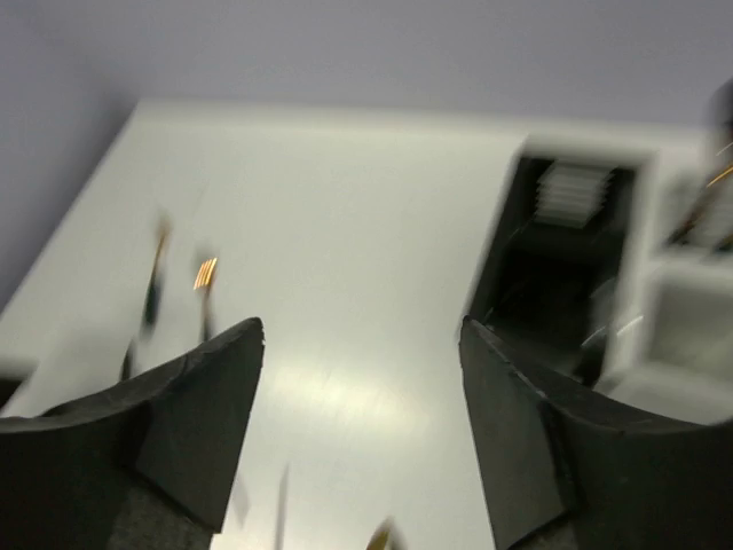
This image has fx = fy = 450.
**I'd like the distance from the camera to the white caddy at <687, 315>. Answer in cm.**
About 36.9 centimeters.

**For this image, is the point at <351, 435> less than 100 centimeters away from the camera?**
Yep

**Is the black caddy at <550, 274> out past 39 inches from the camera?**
Nope

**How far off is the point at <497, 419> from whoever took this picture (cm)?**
The camera is 10.4 centimeters from the point at <497, 419>.

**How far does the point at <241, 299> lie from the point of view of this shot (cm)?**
Roughly 55.1 centimeters from the viewpoint.

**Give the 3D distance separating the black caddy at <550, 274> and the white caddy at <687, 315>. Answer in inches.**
Best guess: 4.4 inches.

